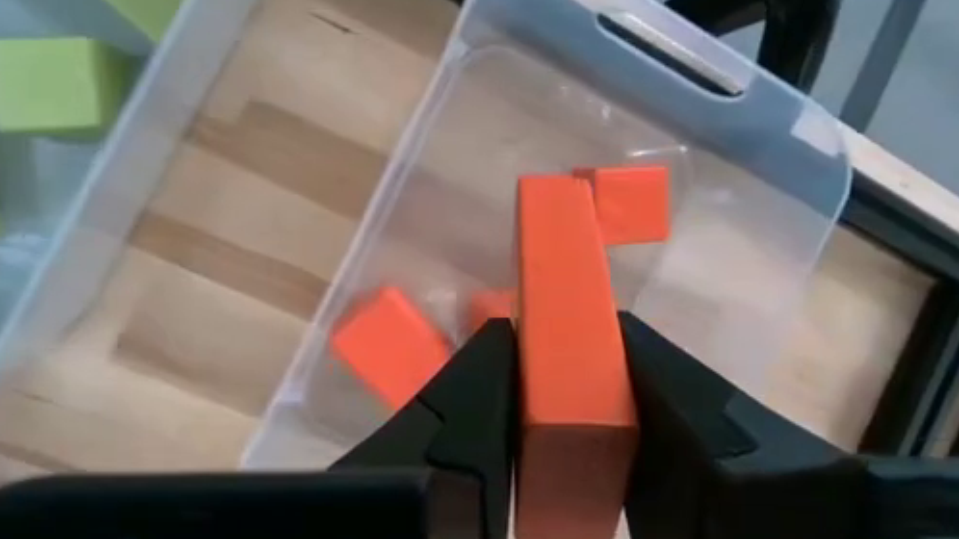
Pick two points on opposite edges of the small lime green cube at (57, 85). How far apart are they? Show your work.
Real span ≈ 3.0 cm
Edges: (57, 39), (57, 135)
Span in the image = 135 − 39 = 96 px
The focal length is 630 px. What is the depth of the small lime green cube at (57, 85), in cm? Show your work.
Depth = focal length × real span / span in the image = 630 × 3.0 / 96 = 19.7 cm
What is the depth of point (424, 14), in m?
0.251
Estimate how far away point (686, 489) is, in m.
0.064
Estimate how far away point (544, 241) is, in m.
0.112
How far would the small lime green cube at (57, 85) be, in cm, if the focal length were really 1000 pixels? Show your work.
Depth = focal length × real span / span in the image = 1000 × 3.0 / 96 = 31.2 cm
